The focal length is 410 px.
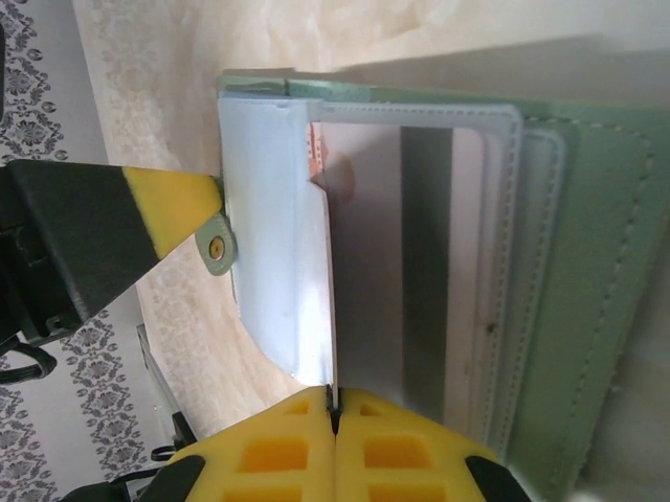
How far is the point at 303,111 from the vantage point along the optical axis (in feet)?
0.378

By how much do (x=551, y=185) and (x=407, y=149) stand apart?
0.030m

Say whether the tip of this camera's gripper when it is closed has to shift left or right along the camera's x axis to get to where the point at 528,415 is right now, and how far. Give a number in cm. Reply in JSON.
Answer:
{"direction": "right", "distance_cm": 3.8}

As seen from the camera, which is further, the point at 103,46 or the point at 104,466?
the point at 104,466

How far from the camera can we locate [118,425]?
685 millimetres

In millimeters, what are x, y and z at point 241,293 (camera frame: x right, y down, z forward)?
(-41, 17, 181)

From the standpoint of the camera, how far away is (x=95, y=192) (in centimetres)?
14.3

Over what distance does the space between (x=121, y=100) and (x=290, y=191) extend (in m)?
0.290

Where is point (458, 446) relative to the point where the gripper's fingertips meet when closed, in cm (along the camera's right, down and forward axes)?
(1.9, -0.5, -2.7)

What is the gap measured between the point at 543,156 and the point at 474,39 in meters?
0.026

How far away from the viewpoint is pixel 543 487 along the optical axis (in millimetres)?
83

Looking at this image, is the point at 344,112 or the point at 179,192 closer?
the point at 344,112

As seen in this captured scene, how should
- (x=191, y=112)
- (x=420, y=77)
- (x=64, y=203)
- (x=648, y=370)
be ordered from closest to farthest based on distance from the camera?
1. (x=648, y=370)
2. (x=420, y=77)
3. (x=64, y=203)
4. (x=191, y=112)

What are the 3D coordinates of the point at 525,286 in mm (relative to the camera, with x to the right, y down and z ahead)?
(35, 6, 75)

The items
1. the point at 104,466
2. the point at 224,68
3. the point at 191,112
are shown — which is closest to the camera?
the point at 224,68

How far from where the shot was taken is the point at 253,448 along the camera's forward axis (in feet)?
0.230

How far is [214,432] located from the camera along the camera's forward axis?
0.354 metres

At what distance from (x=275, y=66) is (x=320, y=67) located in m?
0.026

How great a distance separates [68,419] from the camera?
63.4 cm

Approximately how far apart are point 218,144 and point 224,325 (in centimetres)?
11.3

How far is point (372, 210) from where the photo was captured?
9.9cm

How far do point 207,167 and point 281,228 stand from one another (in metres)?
0.092

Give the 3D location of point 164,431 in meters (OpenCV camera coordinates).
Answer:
(-0.287, 0.297, 0.688)

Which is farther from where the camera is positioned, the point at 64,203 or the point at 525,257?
the point at 64,203

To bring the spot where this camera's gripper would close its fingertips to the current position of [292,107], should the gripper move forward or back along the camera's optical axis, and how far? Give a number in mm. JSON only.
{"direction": "forward", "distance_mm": 25}

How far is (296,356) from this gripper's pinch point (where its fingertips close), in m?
0.050

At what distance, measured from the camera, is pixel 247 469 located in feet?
0.220
